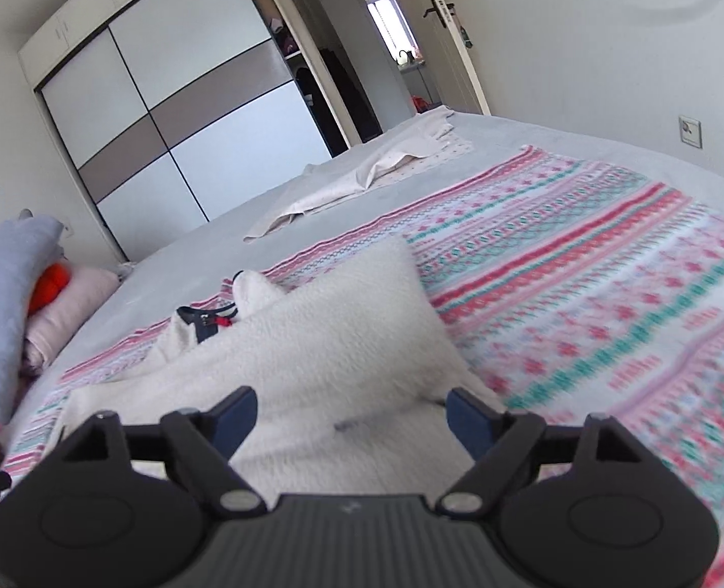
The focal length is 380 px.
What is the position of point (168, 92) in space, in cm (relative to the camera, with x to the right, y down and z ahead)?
(-111.5, -119.1, 175.9)

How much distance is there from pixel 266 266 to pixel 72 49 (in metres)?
2.418

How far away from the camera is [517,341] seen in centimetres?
25.1

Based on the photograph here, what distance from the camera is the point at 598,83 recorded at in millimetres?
1006

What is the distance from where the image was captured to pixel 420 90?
386.3 centimetres

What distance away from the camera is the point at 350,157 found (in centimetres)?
114.9

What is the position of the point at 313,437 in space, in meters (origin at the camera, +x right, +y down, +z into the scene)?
(-0.031, 0.094, 0.234)

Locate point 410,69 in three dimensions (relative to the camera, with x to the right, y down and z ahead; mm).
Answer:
(578, -2592, 3773)

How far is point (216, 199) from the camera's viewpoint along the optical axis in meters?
2.104

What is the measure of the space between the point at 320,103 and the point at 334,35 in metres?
1.863

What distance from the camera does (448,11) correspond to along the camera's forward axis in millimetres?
1504

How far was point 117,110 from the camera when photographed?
1760 mm

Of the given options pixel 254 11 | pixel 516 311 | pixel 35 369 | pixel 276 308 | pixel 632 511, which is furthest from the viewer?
pixel 254 11

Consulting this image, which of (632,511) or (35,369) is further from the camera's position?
(35,369)

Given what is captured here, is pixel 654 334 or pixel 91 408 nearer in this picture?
pixel 654 334

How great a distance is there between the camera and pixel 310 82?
6.103ft

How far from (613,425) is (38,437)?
0.801 metres

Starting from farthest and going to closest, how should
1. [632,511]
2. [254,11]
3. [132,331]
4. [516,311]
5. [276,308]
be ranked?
[254,11]
[132,331]
[276,308]
[516,311]
[632,511]

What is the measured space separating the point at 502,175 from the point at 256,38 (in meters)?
1.858

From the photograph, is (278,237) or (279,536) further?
(278,237)

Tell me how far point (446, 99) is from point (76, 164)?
2.573 m

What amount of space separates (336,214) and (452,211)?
0.909 ft

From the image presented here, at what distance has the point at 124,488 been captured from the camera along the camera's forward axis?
2.01 inches
